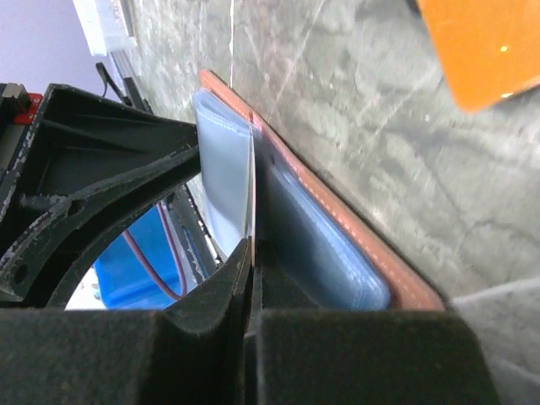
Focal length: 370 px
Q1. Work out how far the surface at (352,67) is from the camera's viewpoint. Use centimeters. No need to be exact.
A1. 9 cm

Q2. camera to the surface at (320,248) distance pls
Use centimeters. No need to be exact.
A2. 11 cm

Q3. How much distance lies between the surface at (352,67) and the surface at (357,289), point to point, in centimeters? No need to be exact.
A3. 6 cm

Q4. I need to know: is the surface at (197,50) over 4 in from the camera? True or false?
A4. true

